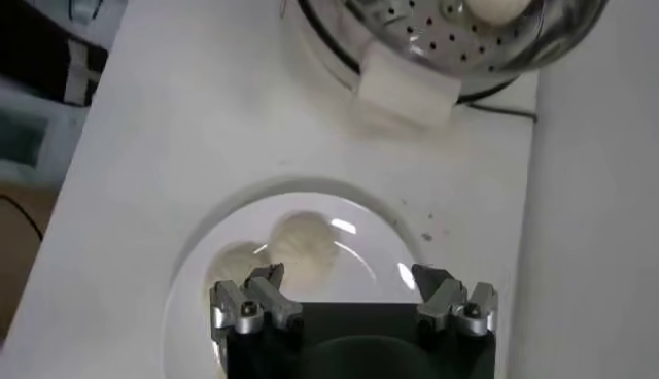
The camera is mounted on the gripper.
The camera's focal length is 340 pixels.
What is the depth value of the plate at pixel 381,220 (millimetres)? The plate at pixel 381,220 sits about 428 millimetres away.
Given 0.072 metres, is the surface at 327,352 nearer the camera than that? no
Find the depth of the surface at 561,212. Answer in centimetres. 45.7 centimetres, roughly.
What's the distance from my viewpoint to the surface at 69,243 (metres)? That's 0.365 metres.
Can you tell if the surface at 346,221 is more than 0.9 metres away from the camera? no
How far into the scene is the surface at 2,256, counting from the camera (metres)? Somewhere near 0.906 metres.
